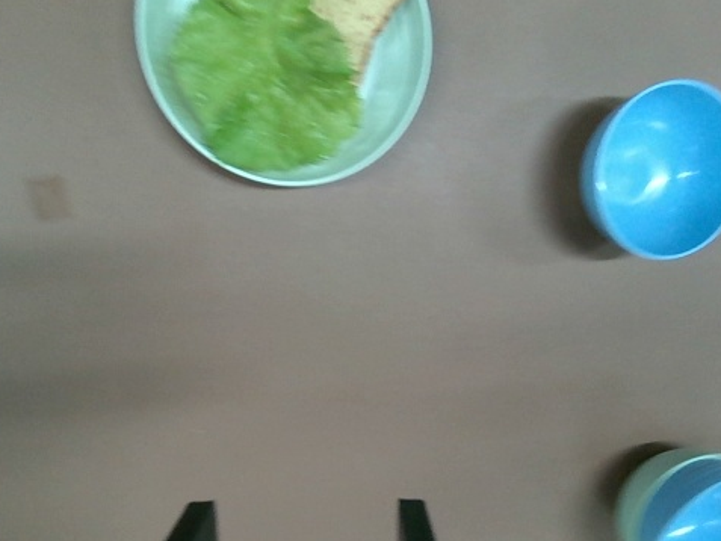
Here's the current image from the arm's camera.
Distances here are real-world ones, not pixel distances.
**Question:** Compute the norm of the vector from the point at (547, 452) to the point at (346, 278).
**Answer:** Around 250 mm

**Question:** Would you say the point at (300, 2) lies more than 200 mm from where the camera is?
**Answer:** Yes

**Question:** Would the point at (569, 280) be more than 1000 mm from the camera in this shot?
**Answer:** No

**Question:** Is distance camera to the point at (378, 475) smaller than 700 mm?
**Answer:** Yes

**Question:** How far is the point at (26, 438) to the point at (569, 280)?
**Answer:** Around 453 mm

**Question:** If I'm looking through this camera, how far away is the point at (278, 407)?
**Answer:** Around 463 mm

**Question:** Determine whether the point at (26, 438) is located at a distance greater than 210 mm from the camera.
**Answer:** Yes

